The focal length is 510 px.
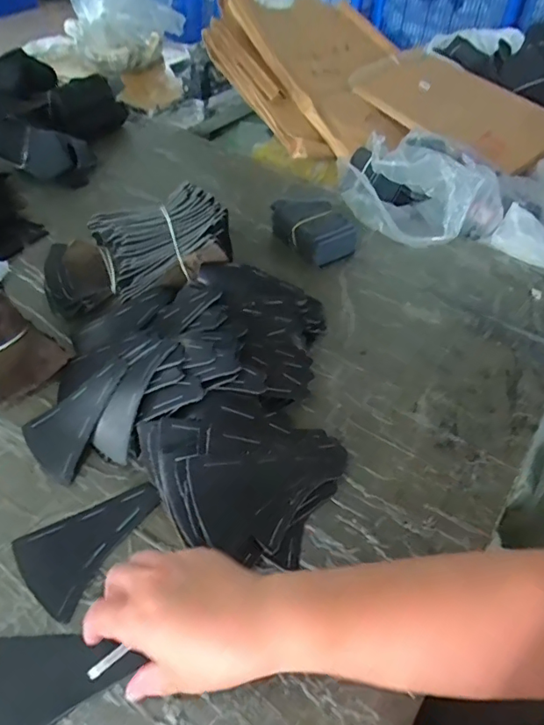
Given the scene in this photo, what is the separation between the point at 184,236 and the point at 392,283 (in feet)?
0.886

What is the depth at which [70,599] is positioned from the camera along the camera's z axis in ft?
1.314

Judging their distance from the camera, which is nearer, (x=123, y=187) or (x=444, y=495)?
(x=444, y=495)

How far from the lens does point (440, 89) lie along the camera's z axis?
1.029 m

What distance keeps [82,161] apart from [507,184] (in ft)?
2.064

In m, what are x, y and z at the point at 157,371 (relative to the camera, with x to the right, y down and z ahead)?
(-0.107, 0.009, 0.476)

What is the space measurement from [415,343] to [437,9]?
2.001 m

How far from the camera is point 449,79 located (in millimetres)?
1012

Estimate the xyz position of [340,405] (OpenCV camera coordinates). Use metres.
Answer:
(0.070, 0.044, 0.527)

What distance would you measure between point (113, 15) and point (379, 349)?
947 mm

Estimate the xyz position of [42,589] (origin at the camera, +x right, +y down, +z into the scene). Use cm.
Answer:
(-18.1, 17.9, 40.3)

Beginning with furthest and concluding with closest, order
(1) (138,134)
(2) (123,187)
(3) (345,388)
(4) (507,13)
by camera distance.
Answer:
(4) (507,13)
(1) (138,134)
(2) (123,187)
(3) (345,388)

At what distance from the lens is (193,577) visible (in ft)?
1.076

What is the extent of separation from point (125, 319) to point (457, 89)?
2.743ft

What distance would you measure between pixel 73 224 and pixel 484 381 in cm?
57.7

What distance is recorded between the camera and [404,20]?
2.100 meters

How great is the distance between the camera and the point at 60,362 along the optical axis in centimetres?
53.9

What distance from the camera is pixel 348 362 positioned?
57.4 centimetres

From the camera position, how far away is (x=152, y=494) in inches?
18.00

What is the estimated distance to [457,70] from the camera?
1012 mm

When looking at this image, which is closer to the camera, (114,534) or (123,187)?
(114,534)

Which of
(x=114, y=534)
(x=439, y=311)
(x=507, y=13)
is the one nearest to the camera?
(x=114, y=534)

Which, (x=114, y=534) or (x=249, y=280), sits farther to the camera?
(x=249, y=280)
